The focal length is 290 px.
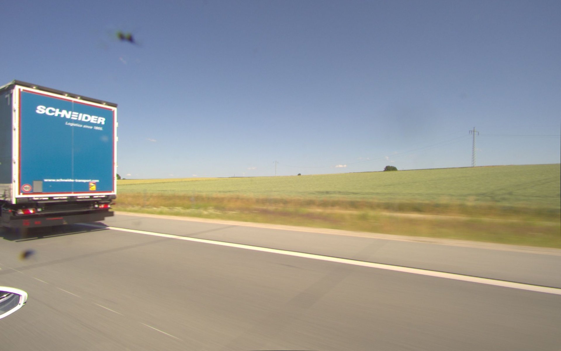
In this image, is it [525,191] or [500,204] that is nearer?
[500,204]

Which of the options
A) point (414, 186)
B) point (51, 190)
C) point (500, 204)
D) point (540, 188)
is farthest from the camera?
point (414, 186)

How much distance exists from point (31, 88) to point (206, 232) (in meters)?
5.45

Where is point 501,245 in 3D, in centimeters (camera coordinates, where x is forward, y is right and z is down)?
(687, 528, 150)

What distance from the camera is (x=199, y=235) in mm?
8323

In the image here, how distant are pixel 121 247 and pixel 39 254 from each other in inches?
59.7

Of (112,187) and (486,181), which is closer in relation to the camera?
(112,187)

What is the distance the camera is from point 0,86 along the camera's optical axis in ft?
25.0

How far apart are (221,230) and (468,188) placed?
35580 millimetres

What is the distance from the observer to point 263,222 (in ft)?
40.2

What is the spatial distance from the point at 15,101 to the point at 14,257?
12.3 feet

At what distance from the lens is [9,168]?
24.2ft

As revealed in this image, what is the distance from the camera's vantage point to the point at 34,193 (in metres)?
6.96

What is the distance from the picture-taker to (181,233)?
856cm

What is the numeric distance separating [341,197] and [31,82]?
81.1 feet

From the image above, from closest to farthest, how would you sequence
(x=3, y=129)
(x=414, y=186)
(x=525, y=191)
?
(x=3, y=129) → (x=525, y=191) → (x=414, y=186)

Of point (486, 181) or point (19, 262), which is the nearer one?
point (19, 262)

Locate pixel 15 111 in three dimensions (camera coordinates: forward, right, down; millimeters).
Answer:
(7233, -6683, -1692)

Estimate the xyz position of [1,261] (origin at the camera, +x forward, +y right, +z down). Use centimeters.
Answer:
(564, -551, 151)

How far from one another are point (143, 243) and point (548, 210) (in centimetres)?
2329

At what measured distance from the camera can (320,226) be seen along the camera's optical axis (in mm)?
10880

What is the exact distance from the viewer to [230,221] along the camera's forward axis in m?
11.5

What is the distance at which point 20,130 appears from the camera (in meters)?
6.67
